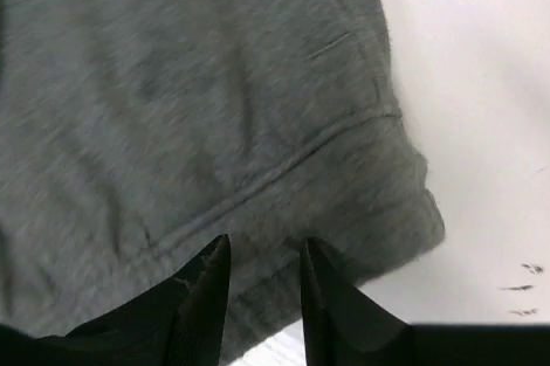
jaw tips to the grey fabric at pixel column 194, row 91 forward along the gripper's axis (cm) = 5.9
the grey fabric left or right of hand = left
